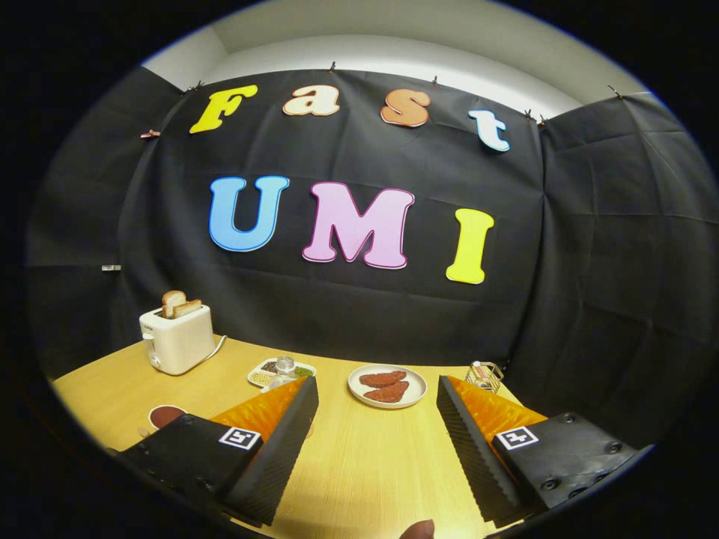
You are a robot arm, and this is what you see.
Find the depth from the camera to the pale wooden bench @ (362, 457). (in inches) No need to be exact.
Approx. 11 inches.
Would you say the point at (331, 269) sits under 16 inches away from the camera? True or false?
False.
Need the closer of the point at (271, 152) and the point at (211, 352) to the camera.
The point at (211, 352).
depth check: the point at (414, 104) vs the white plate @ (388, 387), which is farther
The point at (414, 104).
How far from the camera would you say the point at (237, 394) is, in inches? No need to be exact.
Approx. 17 inches.
